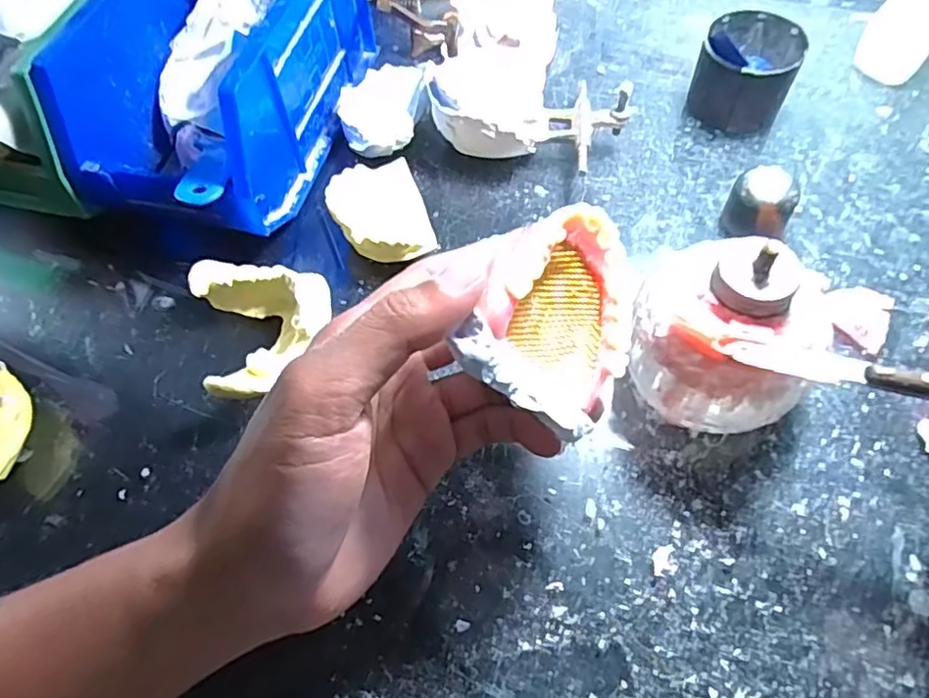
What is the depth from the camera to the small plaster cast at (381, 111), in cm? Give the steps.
Edge pixels: (384, 64), (384, 157)
Real span across the line of sight: about 5.1 cm
Span in pixels = 157 - 64 = 93 px
Focal length: about 630 px
Depth = focal length * real span / span in pixels = 630 * 5.1 / 93 = 34.5 cm
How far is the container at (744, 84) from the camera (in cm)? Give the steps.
Edge pixels: (771, 12), (718, 131)
Real span across the line of sight: about 7.1 cm
Span in pixels = sqrt((771 - 718)^2 + (131 - 12)^2) = 130 px
Depth = focal length * real span / span in pixels = 630 * 7.1 / 130 = 34.4 cm
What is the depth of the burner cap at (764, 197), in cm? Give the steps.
Edge pixels: (725, 203), (798, 202)
Real span across the line of sight: about 3.5 cm
Span in pixels = sqrt((798 - 725)^2 + (203 - 202)^2) = 73 px
Depth = focal length * real span / span in pixels = 630 * 3.5 / 73 = 30.2 cm
